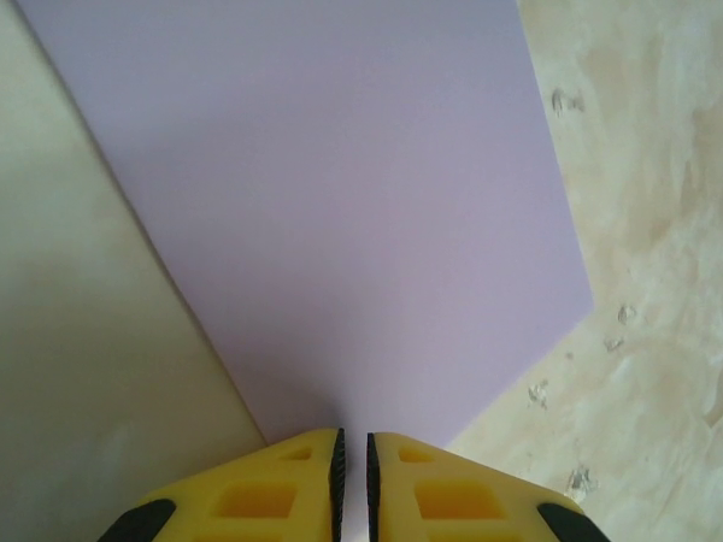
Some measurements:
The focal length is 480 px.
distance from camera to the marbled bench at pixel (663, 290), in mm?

The marbled bench at pixel (663, 290) sits about 165 mm away.

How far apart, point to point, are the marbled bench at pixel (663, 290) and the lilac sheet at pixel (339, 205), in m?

Just about 0.134 m.

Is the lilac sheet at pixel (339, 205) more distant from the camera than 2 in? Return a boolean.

true

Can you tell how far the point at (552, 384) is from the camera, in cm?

Estimated at 13.4 cm.

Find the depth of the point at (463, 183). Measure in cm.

Maybe 10.9 cm.

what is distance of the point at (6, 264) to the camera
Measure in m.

Approximately 0.063 m.

